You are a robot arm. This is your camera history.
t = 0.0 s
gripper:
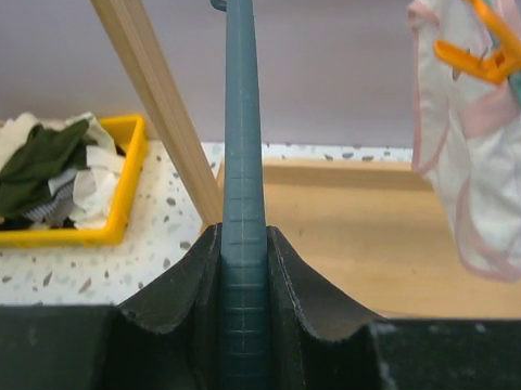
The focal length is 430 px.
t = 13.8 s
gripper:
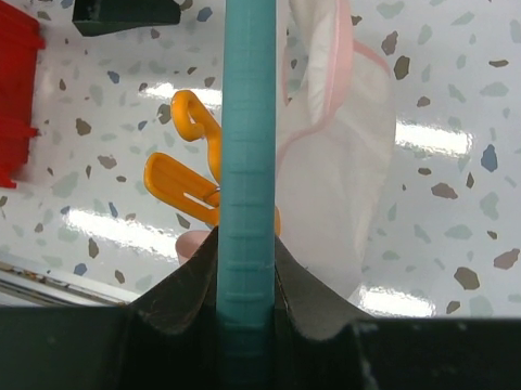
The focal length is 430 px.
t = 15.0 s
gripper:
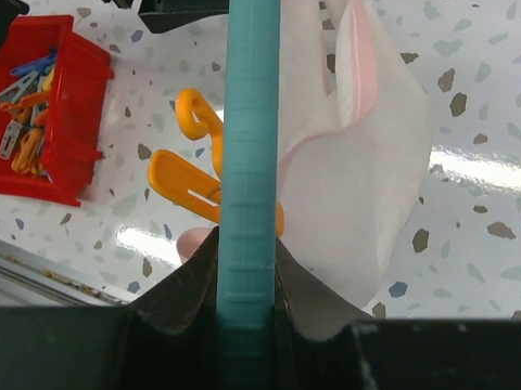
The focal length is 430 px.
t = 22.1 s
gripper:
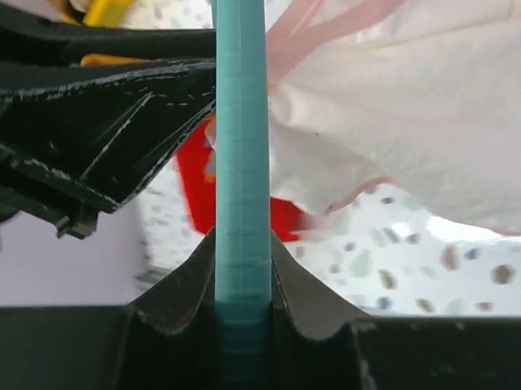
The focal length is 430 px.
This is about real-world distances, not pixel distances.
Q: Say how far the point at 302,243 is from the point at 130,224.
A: 521 mm
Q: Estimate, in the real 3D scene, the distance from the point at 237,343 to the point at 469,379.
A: 53 mm
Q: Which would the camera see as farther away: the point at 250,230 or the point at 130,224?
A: the point at 130,224
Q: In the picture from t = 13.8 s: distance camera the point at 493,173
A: 350 mm
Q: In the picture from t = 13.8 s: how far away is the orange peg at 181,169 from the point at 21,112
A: 347 mm
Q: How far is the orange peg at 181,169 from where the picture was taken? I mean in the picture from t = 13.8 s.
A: 136 mm
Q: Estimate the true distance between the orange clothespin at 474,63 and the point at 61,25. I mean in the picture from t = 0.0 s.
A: 621 mm
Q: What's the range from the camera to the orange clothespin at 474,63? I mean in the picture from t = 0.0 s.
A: 205 mm
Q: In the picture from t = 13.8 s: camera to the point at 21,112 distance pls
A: 404 mm
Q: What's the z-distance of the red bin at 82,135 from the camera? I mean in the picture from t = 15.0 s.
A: 428 mm
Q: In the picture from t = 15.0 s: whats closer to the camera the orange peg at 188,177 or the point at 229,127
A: the point at 229,127
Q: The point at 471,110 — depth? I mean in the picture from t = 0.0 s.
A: 204 mm
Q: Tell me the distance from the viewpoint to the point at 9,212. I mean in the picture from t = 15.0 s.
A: 490 mm
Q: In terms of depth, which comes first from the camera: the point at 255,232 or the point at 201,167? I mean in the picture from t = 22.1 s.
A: the point at 255,232
